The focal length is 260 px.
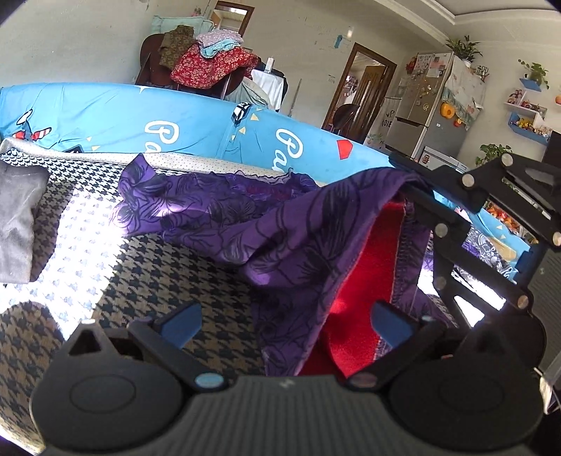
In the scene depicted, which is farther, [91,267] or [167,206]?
[167,206]

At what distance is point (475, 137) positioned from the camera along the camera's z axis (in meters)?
2.010

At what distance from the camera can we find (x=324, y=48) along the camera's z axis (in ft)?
10.713

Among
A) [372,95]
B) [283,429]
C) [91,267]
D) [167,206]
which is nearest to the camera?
[283,429]

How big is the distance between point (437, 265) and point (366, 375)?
0.088 m

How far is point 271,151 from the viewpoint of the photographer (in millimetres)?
620

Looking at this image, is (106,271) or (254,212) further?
(254,212)

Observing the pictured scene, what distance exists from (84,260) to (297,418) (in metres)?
0.321

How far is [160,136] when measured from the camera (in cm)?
49.7

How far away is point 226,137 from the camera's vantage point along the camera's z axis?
567 millimetres

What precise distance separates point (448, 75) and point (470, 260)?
2.700 meters

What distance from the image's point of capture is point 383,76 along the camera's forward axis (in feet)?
12.010

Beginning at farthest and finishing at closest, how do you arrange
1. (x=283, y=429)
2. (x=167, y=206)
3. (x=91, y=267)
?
(x=167, y=206) → (x=91, y=267) → (x=283, y=429)

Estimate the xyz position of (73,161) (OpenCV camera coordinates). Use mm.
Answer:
(-465, -178, 409)

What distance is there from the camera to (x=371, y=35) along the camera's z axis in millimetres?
3131

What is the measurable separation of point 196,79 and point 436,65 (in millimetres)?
2272

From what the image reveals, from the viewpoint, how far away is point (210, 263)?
0.339 meters

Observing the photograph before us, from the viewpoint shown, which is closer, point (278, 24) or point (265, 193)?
point (265, 193)

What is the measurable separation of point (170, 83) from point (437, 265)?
1602 millimetres

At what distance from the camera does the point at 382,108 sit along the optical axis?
296.7cm

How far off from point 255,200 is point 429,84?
2569 millimetres

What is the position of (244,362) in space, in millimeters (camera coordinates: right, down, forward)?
(-41, 115, 232)

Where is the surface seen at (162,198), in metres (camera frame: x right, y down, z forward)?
(-0.157, -0.056, 0.303)
